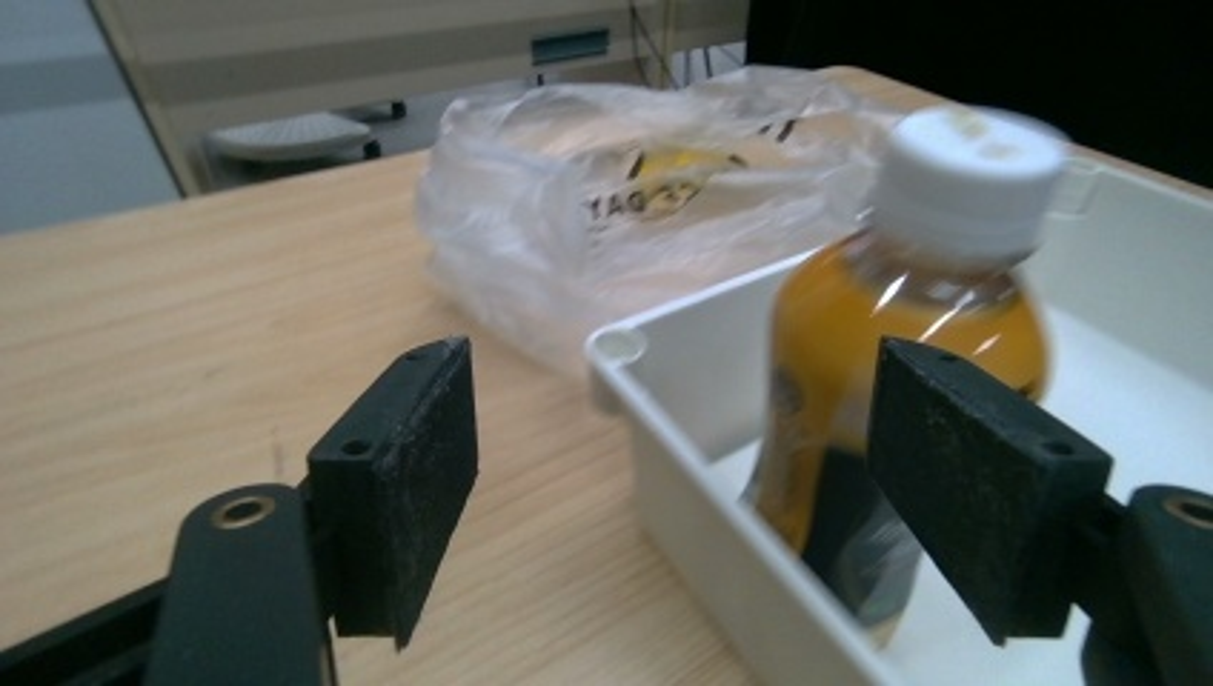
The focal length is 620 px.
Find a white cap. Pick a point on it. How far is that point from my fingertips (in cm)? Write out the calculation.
Where the fingertips would meet: at (660, 384), depth ~ 11.4 cm
White cap: at (974, 161), depth ~ 11.7 cm
Forward = object depth - fingertip depth = 11.7 - 11.4 = 0.3 cm
Right of the fingertips ~ 6.0 cm
Down from the fingertips ~ -4.2 cm
Distance = sqrt(forward**2 + right**2 + down**2) = sqrt(0.3**2 + 6.0**2 + (-4.2)**2) = 7.3 cm
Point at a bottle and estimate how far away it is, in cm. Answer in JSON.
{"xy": [911, 281], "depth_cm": 13.4}
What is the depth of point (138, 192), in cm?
122.5
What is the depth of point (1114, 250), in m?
0.311
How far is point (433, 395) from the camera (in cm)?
8.4
